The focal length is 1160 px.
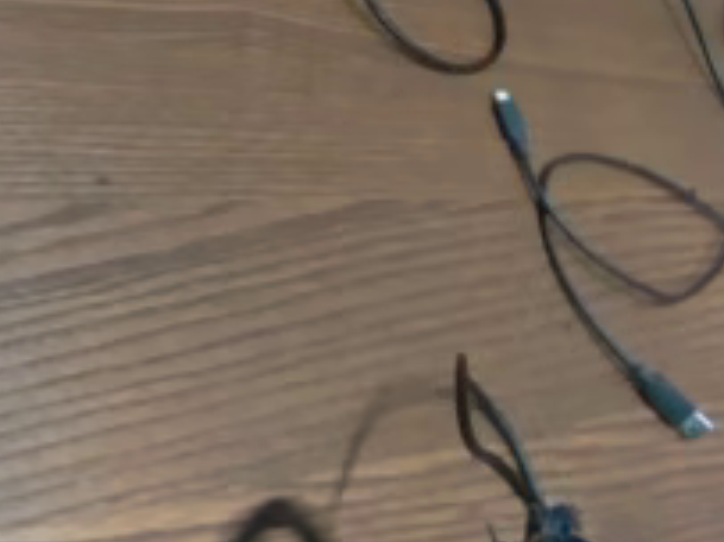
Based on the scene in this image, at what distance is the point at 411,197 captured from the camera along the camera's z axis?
1.913 feet

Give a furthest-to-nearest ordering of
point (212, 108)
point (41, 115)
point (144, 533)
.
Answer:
point (212, 108) → point (41, 115) → point (144, 533)

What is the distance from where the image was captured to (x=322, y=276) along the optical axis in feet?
1.708

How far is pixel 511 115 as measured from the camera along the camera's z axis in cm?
66.7

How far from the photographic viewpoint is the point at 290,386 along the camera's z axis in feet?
1.580

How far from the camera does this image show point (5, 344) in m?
0.399

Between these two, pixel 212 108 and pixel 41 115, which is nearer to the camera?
pixel 41 115

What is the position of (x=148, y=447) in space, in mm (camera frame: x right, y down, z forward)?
(-79, 64, 424)

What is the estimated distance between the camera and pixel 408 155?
596 mm

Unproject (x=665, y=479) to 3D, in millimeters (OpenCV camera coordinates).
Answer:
(143, 100, 621)

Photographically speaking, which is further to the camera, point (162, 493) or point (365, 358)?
point (365, 358)

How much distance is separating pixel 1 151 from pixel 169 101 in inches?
3.66

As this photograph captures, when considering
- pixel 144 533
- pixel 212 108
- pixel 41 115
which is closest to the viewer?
pixel 144 533

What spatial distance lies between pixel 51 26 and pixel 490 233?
0.252 meters

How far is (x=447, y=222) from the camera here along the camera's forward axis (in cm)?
59.2

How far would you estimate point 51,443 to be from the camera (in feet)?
1.304

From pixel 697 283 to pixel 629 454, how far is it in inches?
5.92

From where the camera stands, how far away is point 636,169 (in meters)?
0.731

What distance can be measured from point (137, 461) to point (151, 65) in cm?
18.0

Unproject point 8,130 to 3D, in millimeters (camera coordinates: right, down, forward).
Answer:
(-138, -55, 436)

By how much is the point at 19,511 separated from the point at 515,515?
0.240 metres

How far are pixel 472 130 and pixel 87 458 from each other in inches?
12.38
